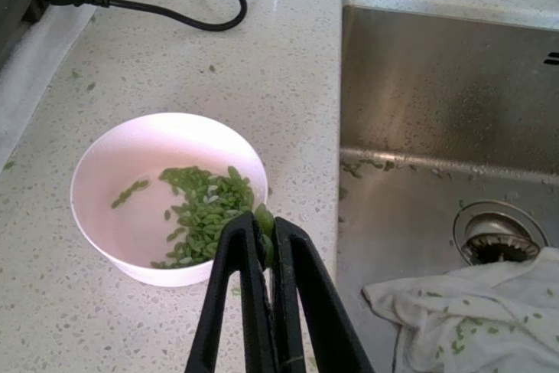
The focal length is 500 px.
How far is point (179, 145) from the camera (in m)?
0.336
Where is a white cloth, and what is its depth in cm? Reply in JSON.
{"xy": [550, 345], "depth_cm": 47.4}
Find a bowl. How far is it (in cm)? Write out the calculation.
Pixel: (170, 139)
Endpoints: (111, 262), (215, 121)
Span in the image = sqrt((215 - 111)^2 + (262 - 121)^2) = 175 px
True span ≈ 11.5 cm
Distance from the camera = focal length * true span / span in the image = 500 * 11.5 / 175 = 32.9 cm
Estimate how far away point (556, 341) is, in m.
0.477
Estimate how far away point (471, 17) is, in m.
0.482
